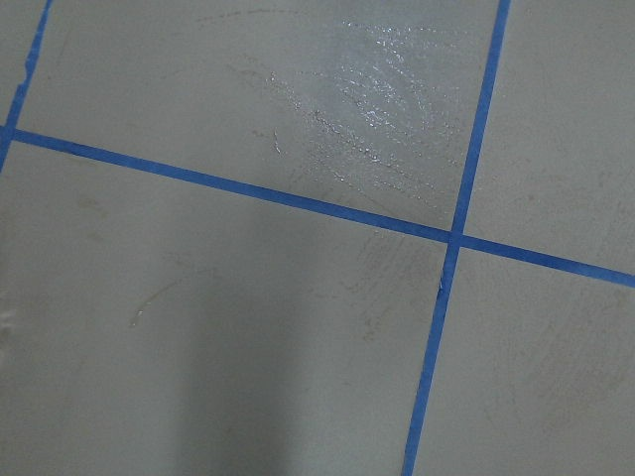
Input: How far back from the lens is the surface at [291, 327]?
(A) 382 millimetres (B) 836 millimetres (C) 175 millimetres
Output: A
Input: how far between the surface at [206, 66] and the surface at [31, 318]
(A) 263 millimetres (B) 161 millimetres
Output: A
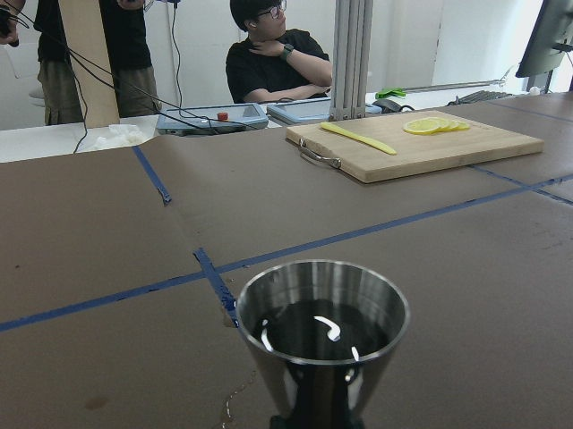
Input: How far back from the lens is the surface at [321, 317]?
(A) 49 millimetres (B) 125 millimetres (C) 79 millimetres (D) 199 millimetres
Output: D
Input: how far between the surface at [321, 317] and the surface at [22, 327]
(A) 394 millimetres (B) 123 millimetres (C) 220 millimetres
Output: C
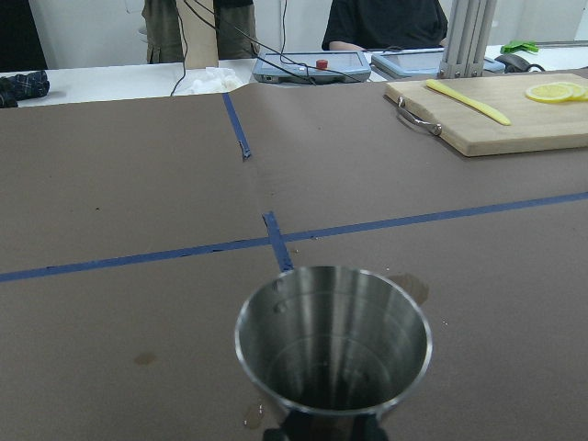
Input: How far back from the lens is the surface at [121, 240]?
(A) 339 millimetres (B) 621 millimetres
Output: A
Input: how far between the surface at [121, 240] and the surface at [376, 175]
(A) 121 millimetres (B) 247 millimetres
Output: B
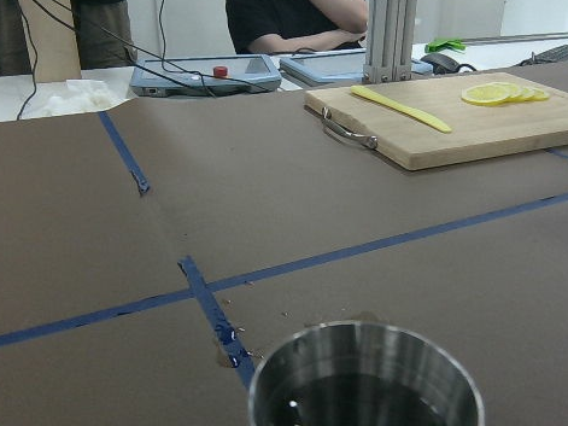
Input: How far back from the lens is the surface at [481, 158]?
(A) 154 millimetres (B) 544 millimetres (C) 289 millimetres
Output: B
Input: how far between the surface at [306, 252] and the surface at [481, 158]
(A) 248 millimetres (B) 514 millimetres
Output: A
